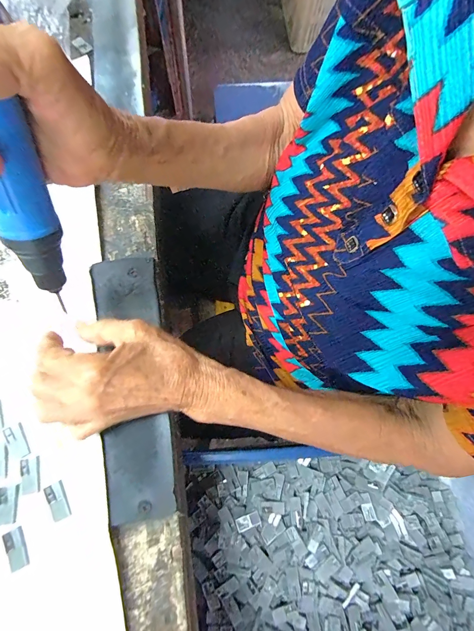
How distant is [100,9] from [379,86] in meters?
0.400

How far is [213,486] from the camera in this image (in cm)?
37.8

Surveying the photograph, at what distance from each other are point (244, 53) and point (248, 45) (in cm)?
4.3

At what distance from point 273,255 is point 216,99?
1.025m

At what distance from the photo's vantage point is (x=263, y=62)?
50.55 inches

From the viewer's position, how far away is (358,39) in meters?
0.185

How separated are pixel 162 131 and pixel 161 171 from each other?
2.7cm

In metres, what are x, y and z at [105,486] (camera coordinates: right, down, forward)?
(-0.099, 0.130, 0.230)

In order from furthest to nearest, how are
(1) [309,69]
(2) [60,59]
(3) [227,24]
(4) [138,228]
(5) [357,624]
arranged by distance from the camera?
1. (3) [227,24]
2. (5) [357,624]
3. (4) [138,228]
4. (1) [309,69]
5. (2) [60,59]

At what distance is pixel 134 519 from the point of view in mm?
227

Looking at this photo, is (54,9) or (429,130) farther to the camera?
(54,9)

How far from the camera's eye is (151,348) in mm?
204

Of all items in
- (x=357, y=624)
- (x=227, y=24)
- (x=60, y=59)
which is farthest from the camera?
(x=227, y=24)

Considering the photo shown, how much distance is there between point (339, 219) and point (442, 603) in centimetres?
45.3

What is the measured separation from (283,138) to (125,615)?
401 mm

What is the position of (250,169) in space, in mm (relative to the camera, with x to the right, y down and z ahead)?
(12, -132, 274)

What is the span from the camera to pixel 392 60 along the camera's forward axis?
18.3cm

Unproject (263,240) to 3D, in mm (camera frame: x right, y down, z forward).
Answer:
(29, -80, 327)

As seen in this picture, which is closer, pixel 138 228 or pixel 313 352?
pixel 313 352

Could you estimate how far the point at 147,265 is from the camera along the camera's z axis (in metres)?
0.281

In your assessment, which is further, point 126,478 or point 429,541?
point 429,541

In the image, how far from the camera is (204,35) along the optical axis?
1373 mm

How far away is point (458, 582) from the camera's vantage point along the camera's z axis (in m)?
0.365
